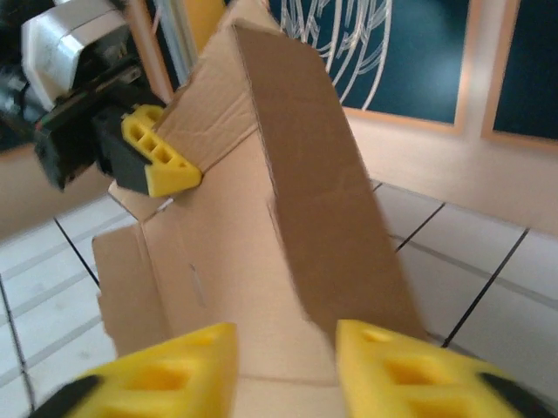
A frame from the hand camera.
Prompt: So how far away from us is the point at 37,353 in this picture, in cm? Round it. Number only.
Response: 37

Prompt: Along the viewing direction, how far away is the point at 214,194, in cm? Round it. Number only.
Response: 24

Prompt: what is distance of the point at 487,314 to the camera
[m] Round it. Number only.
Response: 0.32

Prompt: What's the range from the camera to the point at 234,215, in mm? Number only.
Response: 227

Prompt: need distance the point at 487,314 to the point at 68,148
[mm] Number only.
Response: 377

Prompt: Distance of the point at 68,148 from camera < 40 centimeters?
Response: Yep.

